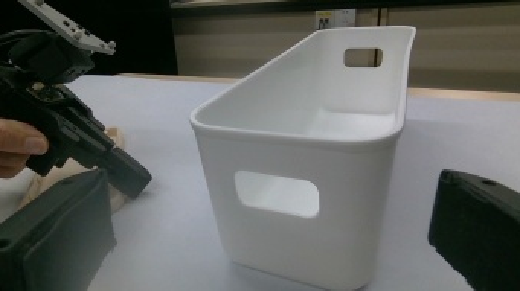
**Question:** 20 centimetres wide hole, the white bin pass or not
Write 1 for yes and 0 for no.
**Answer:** 1

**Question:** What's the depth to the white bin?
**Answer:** 38.6 centimetres

